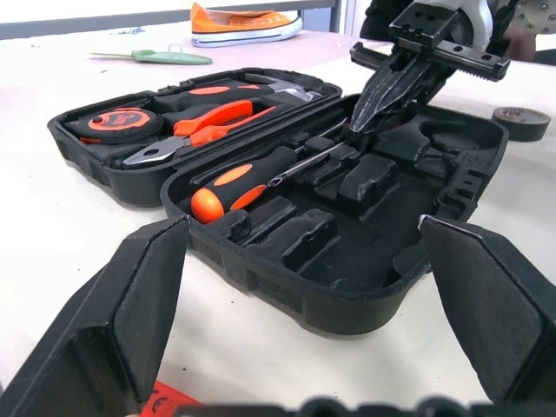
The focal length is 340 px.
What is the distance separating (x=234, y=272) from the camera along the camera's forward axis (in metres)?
0.153

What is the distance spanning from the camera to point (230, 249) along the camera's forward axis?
14.6cm

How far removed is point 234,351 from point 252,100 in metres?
0.233

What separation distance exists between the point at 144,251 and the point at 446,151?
0.791 feet

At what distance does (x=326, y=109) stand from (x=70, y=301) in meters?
0.261

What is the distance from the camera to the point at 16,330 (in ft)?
0.492

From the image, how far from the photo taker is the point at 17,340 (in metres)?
0.145

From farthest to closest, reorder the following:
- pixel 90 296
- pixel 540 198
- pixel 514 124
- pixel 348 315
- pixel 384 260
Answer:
pixel 514 124, pixel 540 198, pixel 384 260, pixel 348 315, pixel 90 296

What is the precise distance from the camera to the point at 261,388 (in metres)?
0.126

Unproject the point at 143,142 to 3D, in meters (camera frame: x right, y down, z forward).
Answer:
(-0.099, -0.050, 0.253)

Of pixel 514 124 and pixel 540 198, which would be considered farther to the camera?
pixel 514 124

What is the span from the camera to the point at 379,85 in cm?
23.7

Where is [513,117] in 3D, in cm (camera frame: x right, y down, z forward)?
(22.0, -8.6, 31.6)

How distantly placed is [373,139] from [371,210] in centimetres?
6.9

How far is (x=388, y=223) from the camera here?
201mm

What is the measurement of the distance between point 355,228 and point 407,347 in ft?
0.247

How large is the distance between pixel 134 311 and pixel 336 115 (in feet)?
0.866

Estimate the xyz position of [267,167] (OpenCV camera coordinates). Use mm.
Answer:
(-7, -27, 219)

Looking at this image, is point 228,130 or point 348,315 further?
point 228,130

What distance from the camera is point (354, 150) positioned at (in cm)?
23.5

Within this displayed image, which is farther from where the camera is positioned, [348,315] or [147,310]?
[348,315]

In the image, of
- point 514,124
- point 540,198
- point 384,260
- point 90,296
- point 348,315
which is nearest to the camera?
point 90,296

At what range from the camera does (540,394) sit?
0.061 meters
